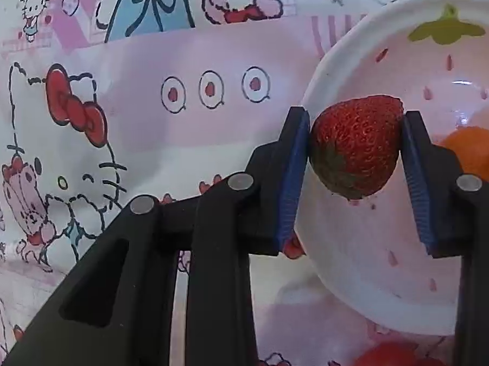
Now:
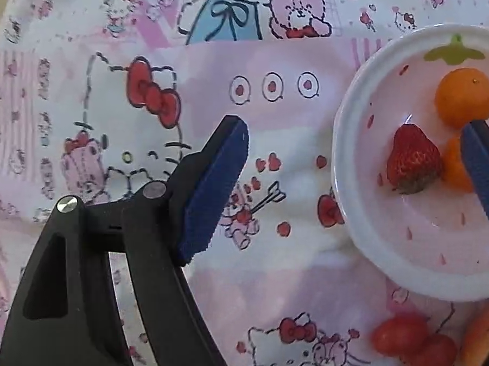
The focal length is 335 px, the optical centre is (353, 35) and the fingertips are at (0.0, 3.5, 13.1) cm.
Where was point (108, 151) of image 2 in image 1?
[43, 177]
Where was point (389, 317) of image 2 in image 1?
[373, 346]
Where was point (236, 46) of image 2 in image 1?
[163, 39]
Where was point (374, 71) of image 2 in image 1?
[342, 60]
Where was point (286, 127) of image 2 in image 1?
[231, 140]
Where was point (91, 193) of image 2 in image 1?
[37, 223]
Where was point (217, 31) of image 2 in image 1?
[139, 21]
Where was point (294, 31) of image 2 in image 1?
[234, 13]
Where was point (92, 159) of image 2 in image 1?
[29, 186]
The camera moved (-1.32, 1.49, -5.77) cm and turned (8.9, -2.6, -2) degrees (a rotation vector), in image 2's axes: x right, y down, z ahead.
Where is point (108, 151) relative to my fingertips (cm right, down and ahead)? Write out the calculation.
Same point in image 1: (43, 177)
Lens distortion: too large to triangulate
Estimated depth ≈ 16.4 cm
Right of the camera ≈ -15.8 cm
Down from the camera ≈ 7.5 cm
Offset = (right, down, depth) − fingertips = (-15.8, 7.5, 16.4) − (0.0, 3.5, 13.1) = (-15.8, 4.0, 3.3) cm
If I closed now, would that point be between the fingertips? no
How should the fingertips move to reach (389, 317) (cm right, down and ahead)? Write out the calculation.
Same point in image 1: (373, 346)
Lens distortion: too large to triangulate
Estimated depth ≈ 15.2 cm
Right of the camera ≈ 2.3 cm
Down from the camera ≈ 17.6 cm
Offset = (right, down, depth) − fingertips = (2.3, 17.6, 15.2) − (0.0, 3.5, 13.1) = (2.3, 14.1, 2.1) cm
If I closed now, would that point be between the fingertips? no
